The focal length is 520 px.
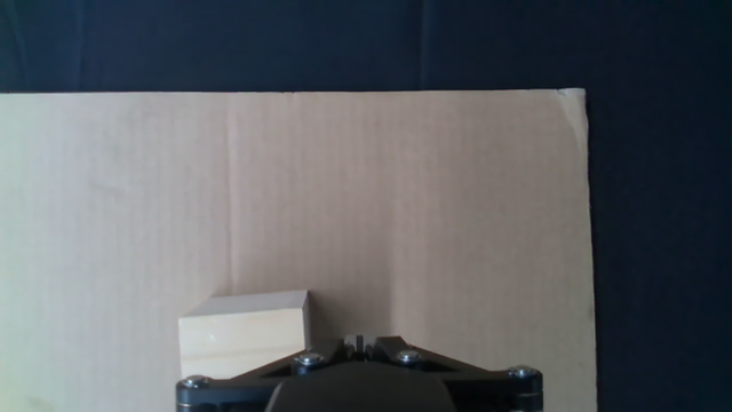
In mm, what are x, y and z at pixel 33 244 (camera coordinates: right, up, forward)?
(-197, -25, 305)

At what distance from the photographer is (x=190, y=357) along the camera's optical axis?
250 mm

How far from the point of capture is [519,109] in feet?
1.085

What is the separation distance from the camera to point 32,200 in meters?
0.305

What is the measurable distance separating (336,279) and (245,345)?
80mm

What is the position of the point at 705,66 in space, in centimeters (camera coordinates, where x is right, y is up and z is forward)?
(22.3, 8.9, 34.4)

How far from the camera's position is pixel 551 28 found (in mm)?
337

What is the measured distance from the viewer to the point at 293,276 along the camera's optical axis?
316mm

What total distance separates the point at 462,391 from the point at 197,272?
22.9cm

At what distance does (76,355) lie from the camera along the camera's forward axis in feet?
1.000

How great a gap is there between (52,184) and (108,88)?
2.59 inches

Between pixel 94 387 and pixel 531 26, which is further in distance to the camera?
pixel 531 26

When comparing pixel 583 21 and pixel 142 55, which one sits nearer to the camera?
pixel 142 55

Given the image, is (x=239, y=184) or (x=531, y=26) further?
(x=531, y=26)

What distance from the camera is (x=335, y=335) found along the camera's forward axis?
0.317m

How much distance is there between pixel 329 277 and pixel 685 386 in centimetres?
24.3

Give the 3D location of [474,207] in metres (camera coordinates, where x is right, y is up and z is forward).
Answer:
(0.066, -0.004, 0.326)

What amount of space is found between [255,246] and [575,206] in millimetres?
203

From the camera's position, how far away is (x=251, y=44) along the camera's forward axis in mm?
321

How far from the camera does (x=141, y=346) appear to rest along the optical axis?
30.8 cm

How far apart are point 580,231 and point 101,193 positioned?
296mm
